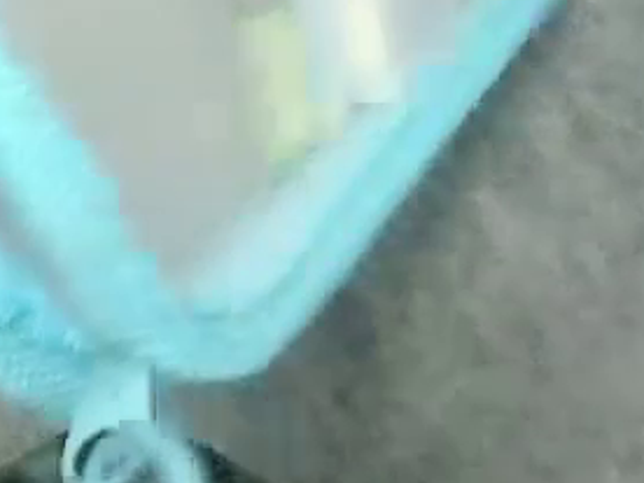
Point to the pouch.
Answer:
(148, 33)

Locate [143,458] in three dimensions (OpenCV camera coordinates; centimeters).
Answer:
(-2.0, 2.5, 11.9)

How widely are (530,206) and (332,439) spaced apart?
0.255 feet

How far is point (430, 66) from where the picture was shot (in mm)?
264

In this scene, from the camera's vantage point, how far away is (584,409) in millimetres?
257

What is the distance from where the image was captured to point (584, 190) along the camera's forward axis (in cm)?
27.0

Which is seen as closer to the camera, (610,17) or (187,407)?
(187,407)

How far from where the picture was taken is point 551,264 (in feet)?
0.860

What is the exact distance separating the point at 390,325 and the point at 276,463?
4.2cm

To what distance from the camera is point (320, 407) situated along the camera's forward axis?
0.232m

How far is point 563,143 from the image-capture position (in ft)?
0.889

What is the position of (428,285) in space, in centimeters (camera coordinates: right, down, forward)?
(2.5, 1.0, 24.8)

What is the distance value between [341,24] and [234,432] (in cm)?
10.3

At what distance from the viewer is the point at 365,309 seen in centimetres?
24.1

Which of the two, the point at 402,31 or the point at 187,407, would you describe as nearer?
the point at 187,407

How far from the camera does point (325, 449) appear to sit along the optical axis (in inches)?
9.08

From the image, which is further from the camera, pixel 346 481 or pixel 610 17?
pixel 610 17
